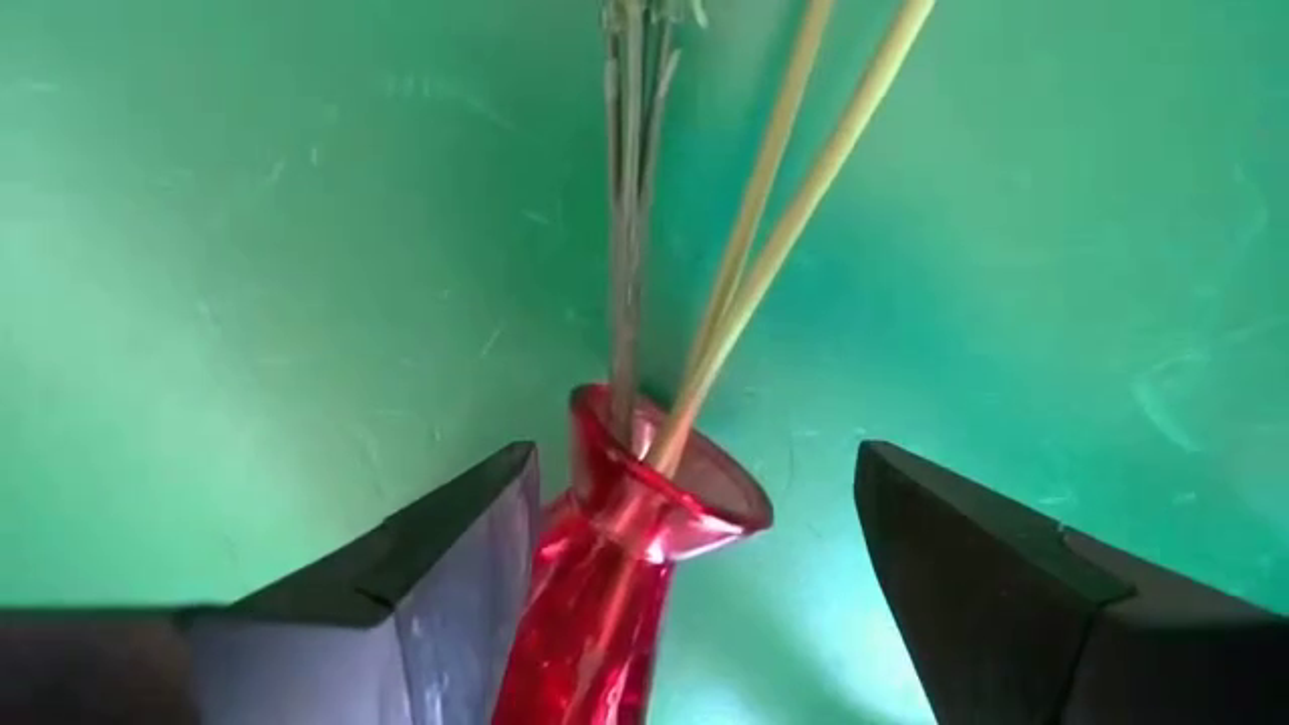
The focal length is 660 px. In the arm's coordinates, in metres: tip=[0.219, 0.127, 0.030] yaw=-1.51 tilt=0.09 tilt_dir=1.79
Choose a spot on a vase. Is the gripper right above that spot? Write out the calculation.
Vase: pixel (637, 520)
Where the gripper would land: (706, 402)
Gap right in the picture: about -0.012 m
Gap up in the picture: about -0.020 m
Picture right, in the arm's axes = (cos(yaw), sin(yaw)) = (cos(-1.51), sin(-1.51)) = (0.061, -0.998)
Picture up, in the arm's axes = (-sin(yaw), cos(yaw)) = (0.998, 0.061)
Move = gap right * picture right + gap up * picture up = -0.012 * (0.061, -0.998) + (-0.020) * (0.998, 0.061) = (-0.021, 0.011) m
New position = tip + move = (0.219, 0.127) + (-0.021, 0.011) = (0.198, 0.138) m
Distance to move = sqrt((-0.021)^2 + 0.011^2) = 0.024 m
Lined up (within 0.02 m)? 0.024 >= 0.02, so no
